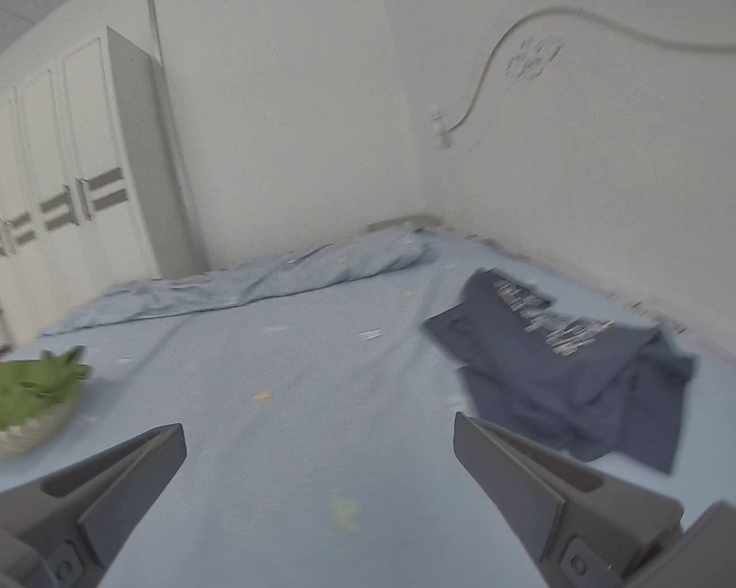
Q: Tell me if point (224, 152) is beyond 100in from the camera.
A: no
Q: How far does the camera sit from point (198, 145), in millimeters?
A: around 1531mm
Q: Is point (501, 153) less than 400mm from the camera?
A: no
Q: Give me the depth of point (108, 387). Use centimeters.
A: around 43.6cm
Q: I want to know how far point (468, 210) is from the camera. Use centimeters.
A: around 117.8cm
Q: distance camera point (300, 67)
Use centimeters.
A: around 149.2cm
